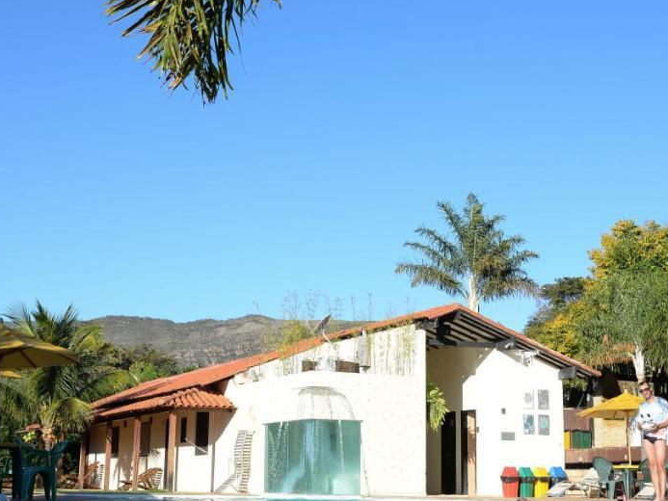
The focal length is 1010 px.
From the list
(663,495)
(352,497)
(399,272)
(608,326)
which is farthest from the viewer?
(399,272)

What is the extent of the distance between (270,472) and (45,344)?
36.6 feet

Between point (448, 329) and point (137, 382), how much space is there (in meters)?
16.8

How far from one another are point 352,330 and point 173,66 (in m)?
19.9

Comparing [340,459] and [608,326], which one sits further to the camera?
[608,326]

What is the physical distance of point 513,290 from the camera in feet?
168

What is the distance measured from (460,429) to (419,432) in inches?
125

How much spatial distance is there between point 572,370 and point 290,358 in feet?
25.1

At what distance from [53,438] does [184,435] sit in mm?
4184

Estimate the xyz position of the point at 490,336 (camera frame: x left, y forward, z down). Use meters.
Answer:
(-4.17, 26.96, 2.29)

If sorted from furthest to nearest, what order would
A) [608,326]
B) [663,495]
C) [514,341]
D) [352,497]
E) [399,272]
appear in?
[399,272]
[608,326]
[514,341]
[352,497]
[663,495]

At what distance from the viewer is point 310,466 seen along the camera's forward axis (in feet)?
78.1

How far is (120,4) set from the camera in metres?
5.66

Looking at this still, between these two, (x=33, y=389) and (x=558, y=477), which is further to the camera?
(x=33, y=389)

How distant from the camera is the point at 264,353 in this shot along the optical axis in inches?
1119

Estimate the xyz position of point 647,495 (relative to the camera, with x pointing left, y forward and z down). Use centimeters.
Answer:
(-521, 1684, 407)

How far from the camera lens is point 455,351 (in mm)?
28224

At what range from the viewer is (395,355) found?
25496 millimetres

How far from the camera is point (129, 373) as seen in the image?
39588mm

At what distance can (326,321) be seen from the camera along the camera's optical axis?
2693 cm

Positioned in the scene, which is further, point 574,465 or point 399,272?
point 399,272

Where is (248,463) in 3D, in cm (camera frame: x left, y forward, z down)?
(210, 2508, 522)

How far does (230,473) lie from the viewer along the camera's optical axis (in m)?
26.0
